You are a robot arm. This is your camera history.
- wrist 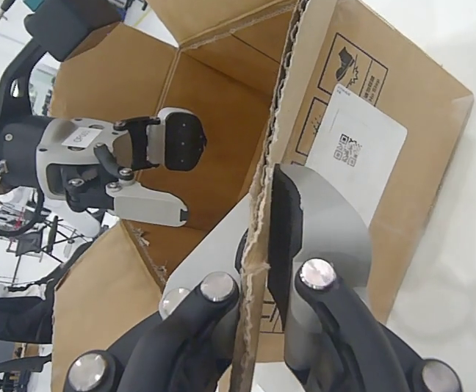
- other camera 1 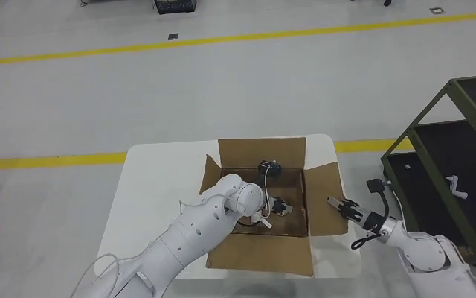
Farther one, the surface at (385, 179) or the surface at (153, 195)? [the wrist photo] the surface at (153, 195)
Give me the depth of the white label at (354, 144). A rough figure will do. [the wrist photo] around 18 cm
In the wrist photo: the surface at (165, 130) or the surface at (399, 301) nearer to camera the surface at (399, 301)
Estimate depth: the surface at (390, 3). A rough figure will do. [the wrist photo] around 37 cm
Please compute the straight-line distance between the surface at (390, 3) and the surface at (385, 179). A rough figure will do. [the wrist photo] around 27 cm
